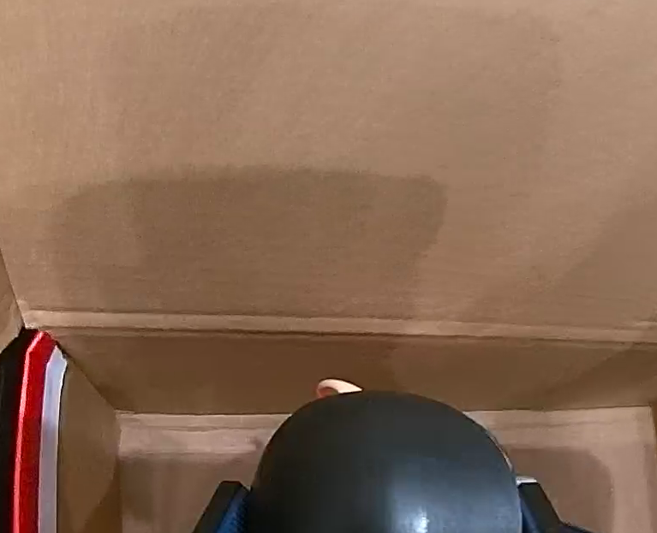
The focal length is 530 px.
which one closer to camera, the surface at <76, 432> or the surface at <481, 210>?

The surface at <481, 210>.

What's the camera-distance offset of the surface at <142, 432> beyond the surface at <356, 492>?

The surface at <142, 432> sits 13.8 cm further back.

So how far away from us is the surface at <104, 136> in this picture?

Depth: 10.1 cm.

